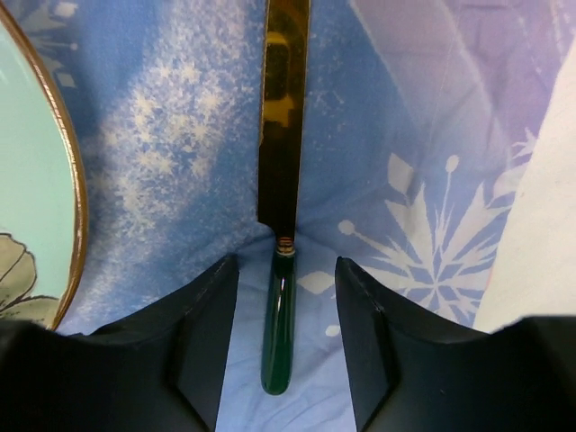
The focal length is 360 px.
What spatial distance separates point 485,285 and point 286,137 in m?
0.13

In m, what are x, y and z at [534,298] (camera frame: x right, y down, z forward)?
(0.138, 0.046, 0.194)

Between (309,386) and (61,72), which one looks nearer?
(61,72)

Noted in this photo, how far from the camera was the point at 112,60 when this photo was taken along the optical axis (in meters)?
0.11

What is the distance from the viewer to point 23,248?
0.12 m

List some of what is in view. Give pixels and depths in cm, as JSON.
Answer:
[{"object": "knife", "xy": [281, 135], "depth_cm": 12.9}, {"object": "plate", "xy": [31, 180], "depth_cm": 11.6}]

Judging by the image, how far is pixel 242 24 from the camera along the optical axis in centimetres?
11.2

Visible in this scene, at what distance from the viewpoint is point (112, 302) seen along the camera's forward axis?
0.14 m

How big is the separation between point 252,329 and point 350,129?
0.323 ft

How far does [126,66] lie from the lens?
110 millimetres

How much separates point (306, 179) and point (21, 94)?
9.5 centimetres

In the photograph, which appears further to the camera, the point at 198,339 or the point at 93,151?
the point at 93,151

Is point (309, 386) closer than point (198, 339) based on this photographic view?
No

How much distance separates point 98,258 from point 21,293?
0.03 m

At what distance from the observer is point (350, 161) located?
138mm

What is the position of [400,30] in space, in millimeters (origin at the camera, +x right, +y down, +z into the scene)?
(40, -64, 122)

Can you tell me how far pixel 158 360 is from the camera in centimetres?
6.2

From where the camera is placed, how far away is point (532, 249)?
0.585ft
